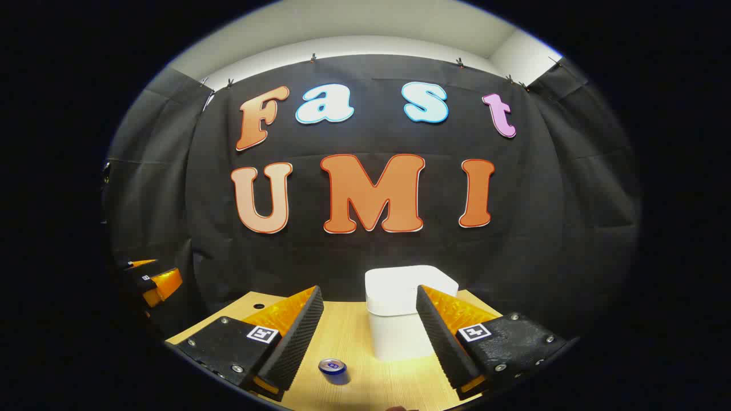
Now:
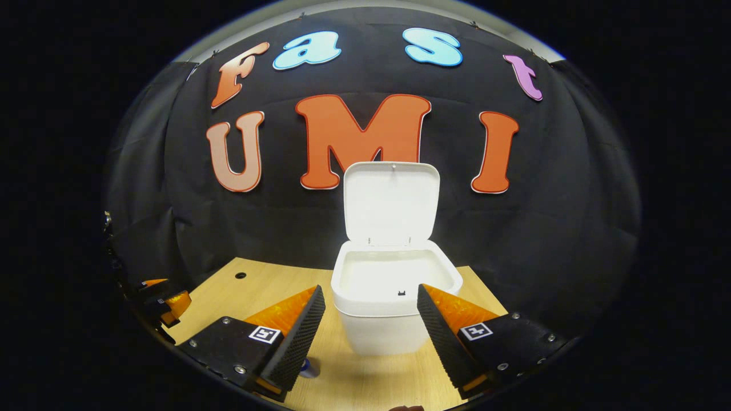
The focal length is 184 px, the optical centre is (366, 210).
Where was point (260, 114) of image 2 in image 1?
[289, 166]
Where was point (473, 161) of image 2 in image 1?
[459, 202]
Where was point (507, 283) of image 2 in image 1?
[503, 299]
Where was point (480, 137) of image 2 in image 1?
[463, 182]
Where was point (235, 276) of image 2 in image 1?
[253, 306]
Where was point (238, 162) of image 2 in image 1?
[265, 207]
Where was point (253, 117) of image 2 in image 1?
[281, 167]
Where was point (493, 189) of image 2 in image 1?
[477, 223]
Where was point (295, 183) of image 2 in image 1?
[318, 227]
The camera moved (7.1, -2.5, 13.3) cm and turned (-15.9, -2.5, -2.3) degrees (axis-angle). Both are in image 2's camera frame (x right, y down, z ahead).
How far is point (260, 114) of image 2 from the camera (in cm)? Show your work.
In image 1: (289, 166)
Lens distortion: too large to triangulate
Depth ≈ 42.0 cm
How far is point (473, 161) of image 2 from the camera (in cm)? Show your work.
In image 1: (459, 202)
Lens distortion: too large to triangulate
Depth ≈ 46.8 cm
